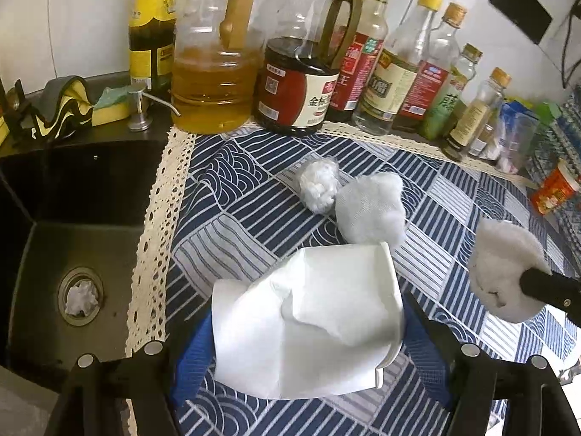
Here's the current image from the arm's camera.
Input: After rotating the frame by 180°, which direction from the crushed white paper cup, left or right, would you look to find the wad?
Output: left
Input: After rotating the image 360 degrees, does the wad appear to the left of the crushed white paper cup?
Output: no
